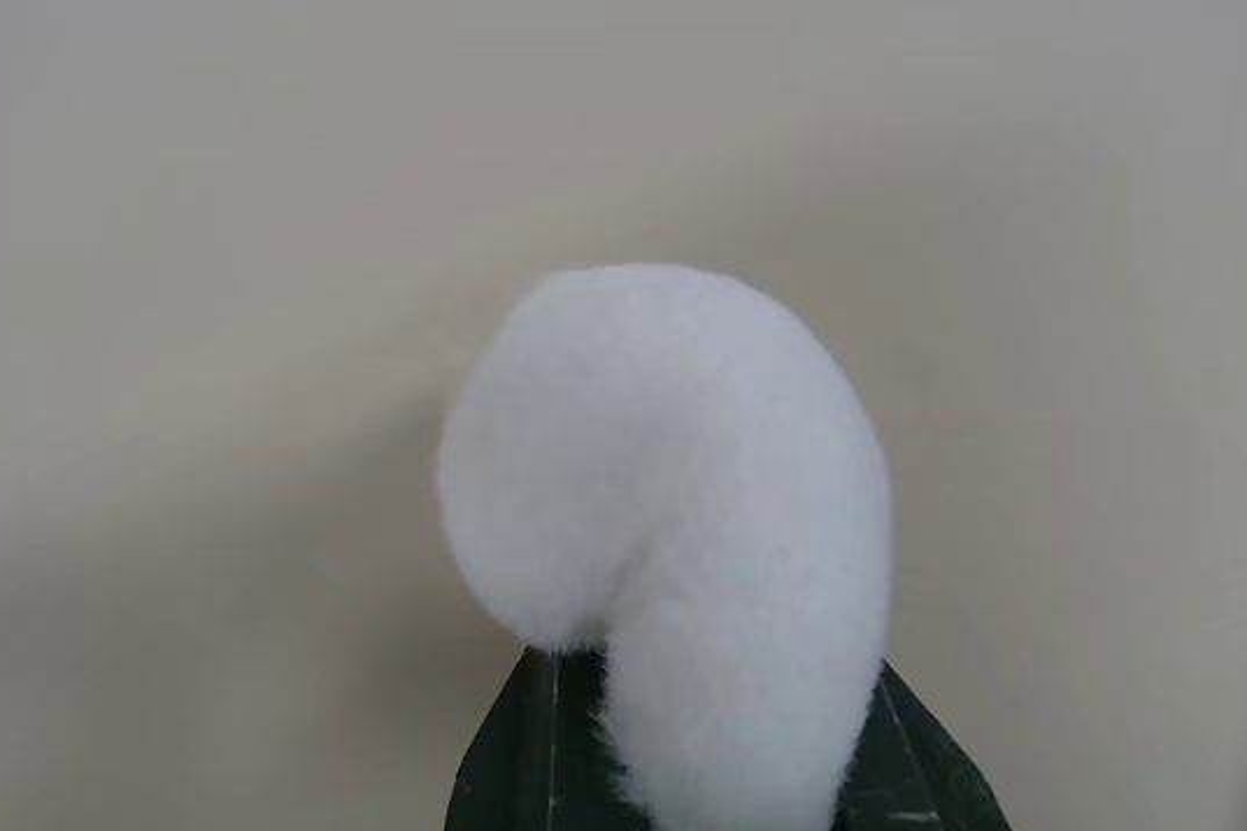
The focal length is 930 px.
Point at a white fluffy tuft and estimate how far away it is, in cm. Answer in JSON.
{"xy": [664, 480], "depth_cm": 6.5}
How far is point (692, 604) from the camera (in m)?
0.06
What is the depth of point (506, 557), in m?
0.07
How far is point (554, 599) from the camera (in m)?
0.07
